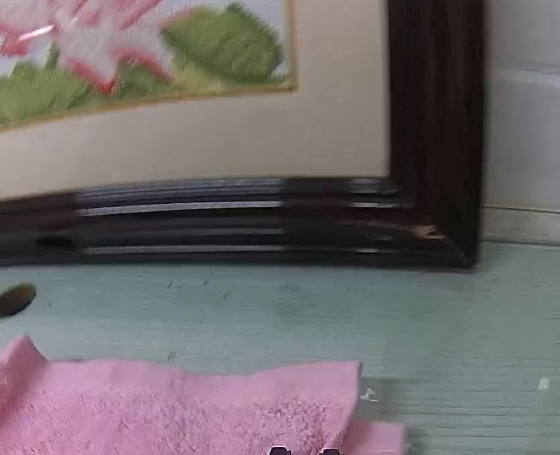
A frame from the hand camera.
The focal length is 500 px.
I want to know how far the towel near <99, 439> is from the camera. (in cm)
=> 15.5 centimetres
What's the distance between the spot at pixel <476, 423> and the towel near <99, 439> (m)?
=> 0.144 metres
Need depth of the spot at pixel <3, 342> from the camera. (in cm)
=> 25.9 centimetres
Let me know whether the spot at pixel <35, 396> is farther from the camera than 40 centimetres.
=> No
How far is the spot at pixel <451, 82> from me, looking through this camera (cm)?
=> 22.2 centimetres
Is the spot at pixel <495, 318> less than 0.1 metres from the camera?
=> No
